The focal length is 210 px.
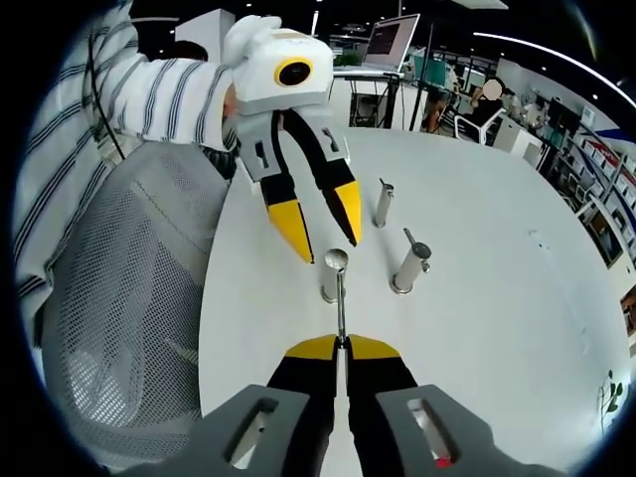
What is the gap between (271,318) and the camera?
19.6cm

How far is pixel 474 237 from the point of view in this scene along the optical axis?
27.8 centimetres

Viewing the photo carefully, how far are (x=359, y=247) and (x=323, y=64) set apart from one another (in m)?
0.20

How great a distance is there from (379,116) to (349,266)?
2381 mm

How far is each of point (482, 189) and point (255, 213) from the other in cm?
46.6

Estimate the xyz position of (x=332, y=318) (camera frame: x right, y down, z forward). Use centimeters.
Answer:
(0.1, 7.3, 20.0)

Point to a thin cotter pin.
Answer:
(340, 299)

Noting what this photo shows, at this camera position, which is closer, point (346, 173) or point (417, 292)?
point (346, 173)

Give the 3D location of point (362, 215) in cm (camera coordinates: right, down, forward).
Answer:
(4.4, -4.1, 29.6)

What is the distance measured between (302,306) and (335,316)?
3.5 cm

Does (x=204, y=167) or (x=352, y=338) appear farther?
(x=204, y=167)

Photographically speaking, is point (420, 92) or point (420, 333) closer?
point (420, 333)

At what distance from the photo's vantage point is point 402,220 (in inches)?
11.53

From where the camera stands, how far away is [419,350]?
0.580 ft

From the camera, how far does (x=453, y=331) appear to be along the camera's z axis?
0.19 meters

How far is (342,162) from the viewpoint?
0.525ft

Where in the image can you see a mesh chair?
[120, 299]

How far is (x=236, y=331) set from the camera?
0.18 m

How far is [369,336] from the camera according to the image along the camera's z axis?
0.615 ft
